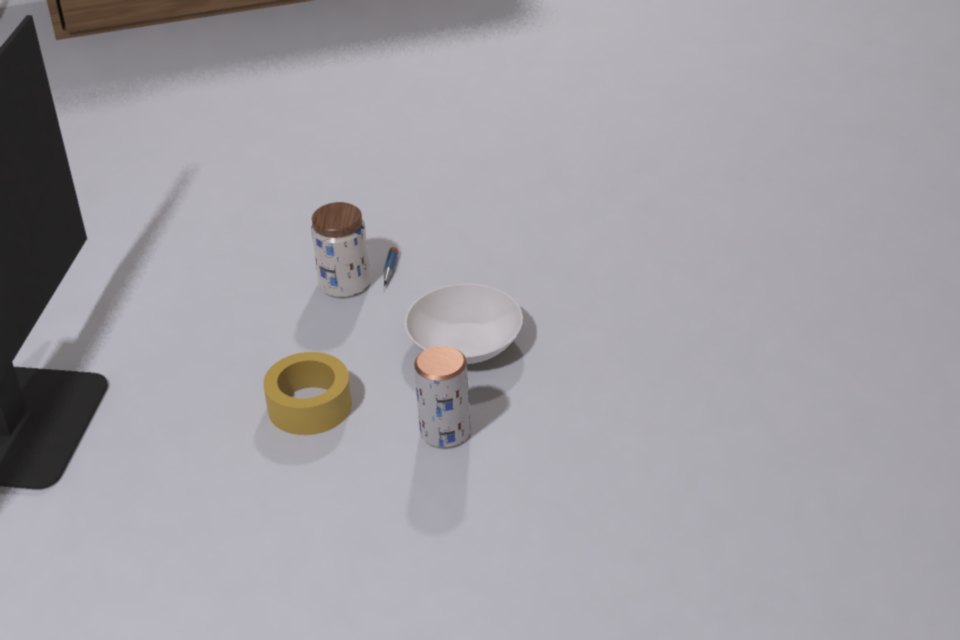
Give me the range from the camera to the spot at pixel (69, 222).
a. 12.8 feet
b. 6.9 feet
Answer:
b
Does the jar at (340, 249) fall at a range of less than 10 feet from the camera?
a. No
b. Yes
Answer:
b
how far away is the bowl at (465, 320) from the camera in this shot
a. 10.4 feet
b. 7.0 feet
Answer:
b
Given the spot at pixel (365, 250) and the spot at pixel (342, 57), return the one closer to the camera.
a. the spot at pixel (342, 57)
b. the spot at pixel (365, 250)
Answer:
b
So how far away from us is the can at (442, 396) in this picture?
a. 6.2 feet
b. 11.6 feet
c. 3.3 feet
Answer:
a
What's the depth to the spot at pixel (365, 374)?
a. 3.6 feet
b. 6.8 feet
Answer:
b
please estimate depth for the spot at pixel (8, 143)
a. 3.0 feet
b. 26.6 feet
c. 6.2 feet
d. 12.9 feet
Answer:
c
